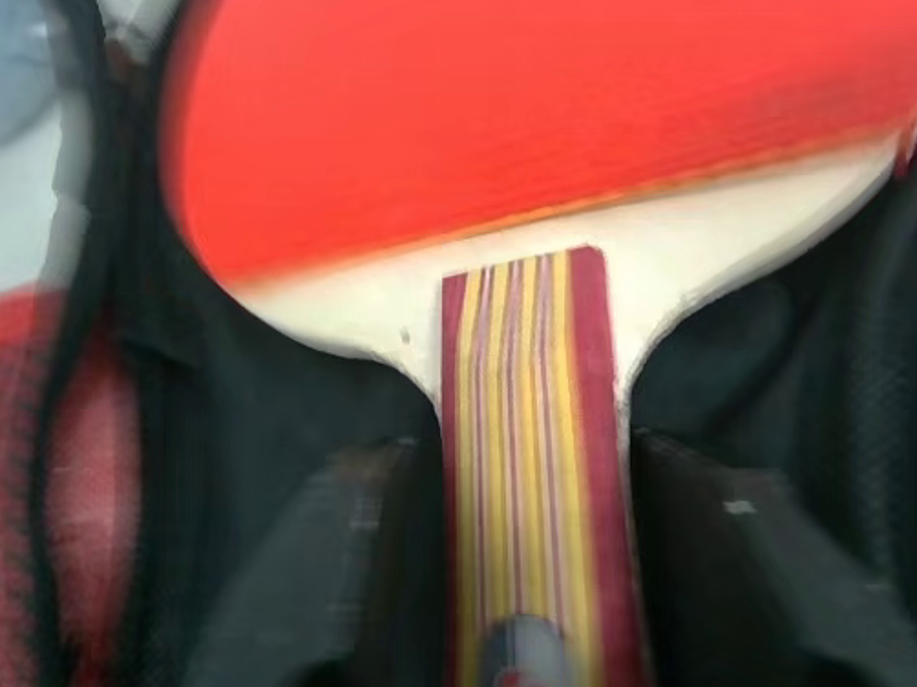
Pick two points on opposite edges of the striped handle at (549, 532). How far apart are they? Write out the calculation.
Actual size ≈ 2.3 cm
Edges: (450, 532), (629, 532)
Apparent size = 629 − 450 = 179 px
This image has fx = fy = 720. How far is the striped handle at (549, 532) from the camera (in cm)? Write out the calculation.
Distance from the camera = focal length × actual size / apparent size = 720 × 2.3 / 179 = 9.3 cm
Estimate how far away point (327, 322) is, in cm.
12.1
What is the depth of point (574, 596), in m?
0.09
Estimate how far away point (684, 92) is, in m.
0.11
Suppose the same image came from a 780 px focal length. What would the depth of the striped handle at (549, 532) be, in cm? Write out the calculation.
Distance from the camera = focal length × actual size / apparent size = 780 × 2.3 / 179 = 10.0 cm
